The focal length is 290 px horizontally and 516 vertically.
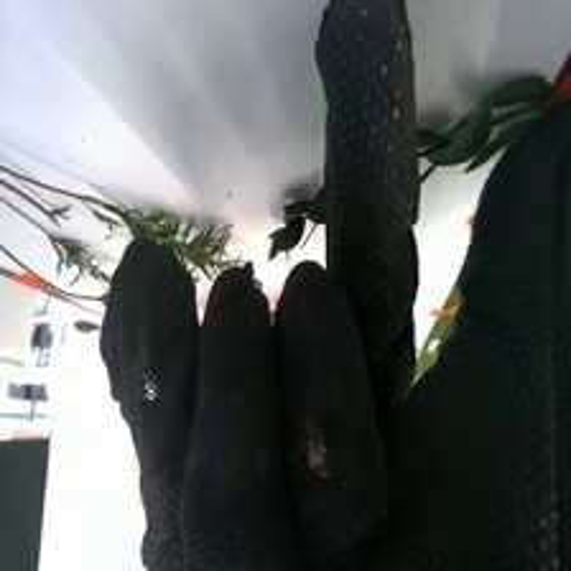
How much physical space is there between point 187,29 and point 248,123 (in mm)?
28

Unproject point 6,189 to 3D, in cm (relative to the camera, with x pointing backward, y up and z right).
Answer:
(-13.7, 2.5, -13.5)

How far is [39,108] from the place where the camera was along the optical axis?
0.10 meters

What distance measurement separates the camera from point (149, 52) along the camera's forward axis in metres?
0.08

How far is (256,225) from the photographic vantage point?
0.489ft

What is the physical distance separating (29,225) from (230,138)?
0.14 meters

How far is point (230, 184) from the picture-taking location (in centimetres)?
12.7

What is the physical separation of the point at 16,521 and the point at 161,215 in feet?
2.47

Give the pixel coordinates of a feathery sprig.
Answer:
(166, 233)

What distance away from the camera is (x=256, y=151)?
0.369 feet

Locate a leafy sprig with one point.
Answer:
(470,136)

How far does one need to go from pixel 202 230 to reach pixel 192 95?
0.202 ft

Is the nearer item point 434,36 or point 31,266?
point 434,36

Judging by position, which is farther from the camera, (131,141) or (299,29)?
(131,141)

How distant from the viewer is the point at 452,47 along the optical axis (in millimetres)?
80

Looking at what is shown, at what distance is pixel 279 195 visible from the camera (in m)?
0.13

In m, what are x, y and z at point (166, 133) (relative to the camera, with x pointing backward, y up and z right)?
(-0.106, 0.031, -0.045)

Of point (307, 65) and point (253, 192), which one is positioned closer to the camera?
point (307, 65)

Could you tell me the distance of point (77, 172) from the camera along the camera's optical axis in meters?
0.12
